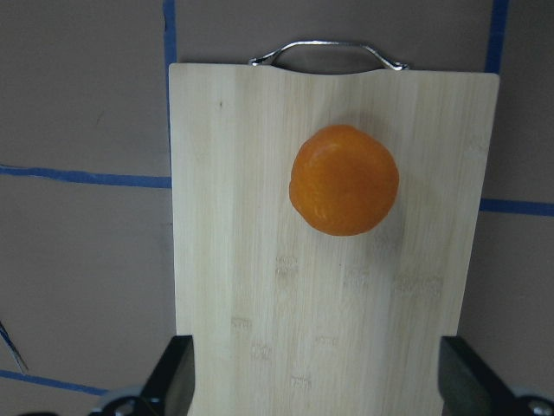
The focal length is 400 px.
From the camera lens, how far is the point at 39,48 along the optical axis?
33.8 cm

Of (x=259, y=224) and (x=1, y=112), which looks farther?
(x=1, y=112)

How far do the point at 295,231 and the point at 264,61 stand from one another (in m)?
0.135

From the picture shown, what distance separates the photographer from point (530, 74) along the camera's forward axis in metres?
0.272

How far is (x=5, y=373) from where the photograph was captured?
45.5 cm

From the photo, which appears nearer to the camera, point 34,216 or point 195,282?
point 195,282

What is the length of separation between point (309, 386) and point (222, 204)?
18.4cm

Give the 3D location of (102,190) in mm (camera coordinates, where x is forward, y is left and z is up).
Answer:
(363, 161, 15)

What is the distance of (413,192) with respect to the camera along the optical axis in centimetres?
30.1

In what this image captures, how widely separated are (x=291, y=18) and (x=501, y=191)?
7.89 inches

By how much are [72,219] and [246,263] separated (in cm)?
17.5

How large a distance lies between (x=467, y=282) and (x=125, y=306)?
31.2 centimetres

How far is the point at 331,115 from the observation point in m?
0.299

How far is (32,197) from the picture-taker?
0.380 meters

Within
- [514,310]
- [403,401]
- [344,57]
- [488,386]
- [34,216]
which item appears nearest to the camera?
[488,386]

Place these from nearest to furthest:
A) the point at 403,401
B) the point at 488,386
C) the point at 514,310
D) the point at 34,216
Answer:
the point at 488,386
the point at 514,310
the point at 403,401
the point at 34,216

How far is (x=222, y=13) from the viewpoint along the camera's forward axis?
30.1cm

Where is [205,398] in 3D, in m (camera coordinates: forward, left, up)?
(0.392, 0.074, -0.187)

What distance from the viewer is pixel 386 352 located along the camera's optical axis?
33.9cm

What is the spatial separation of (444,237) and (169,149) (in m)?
0.233

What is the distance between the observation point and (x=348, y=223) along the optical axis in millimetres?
250

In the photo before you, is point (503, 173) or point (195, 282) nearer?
point (503, 173)

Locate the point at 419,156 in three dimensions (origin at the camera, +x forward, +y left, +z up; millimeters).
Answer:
(294, -102, 37)
